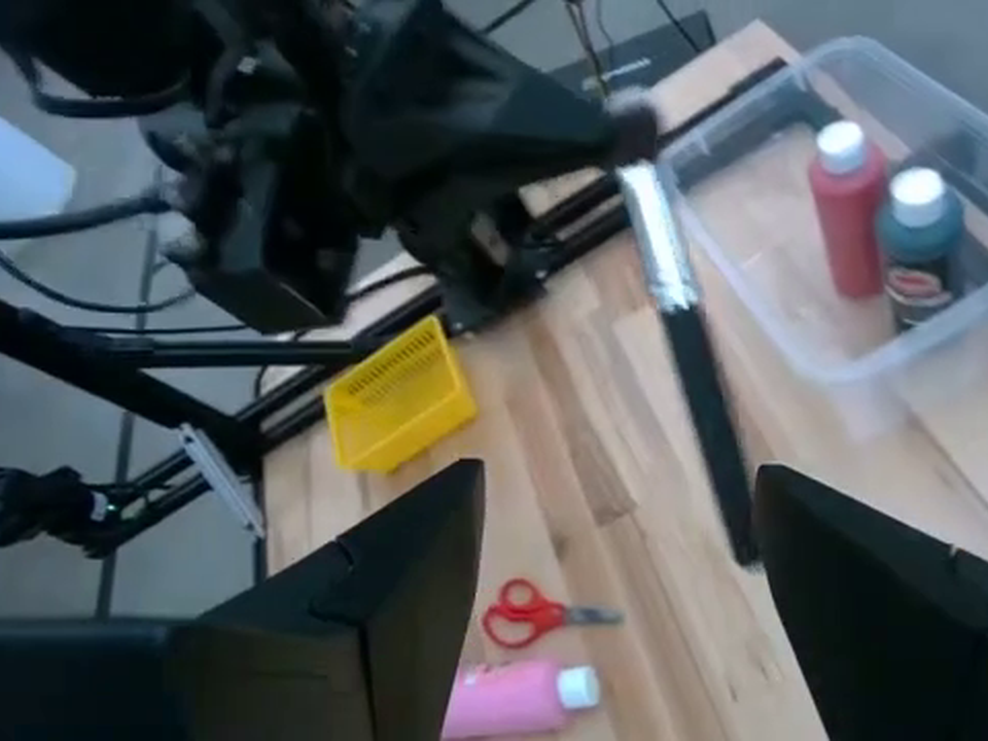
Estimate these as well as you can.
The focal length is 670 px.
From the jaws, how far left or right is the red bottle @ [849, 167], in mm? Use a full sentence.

The left/right gap between the gripper fingers and the red bottle @ [849, 167] measures 183 mm right.

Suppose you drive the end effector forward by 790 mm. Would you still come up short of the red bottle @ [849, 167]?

No.

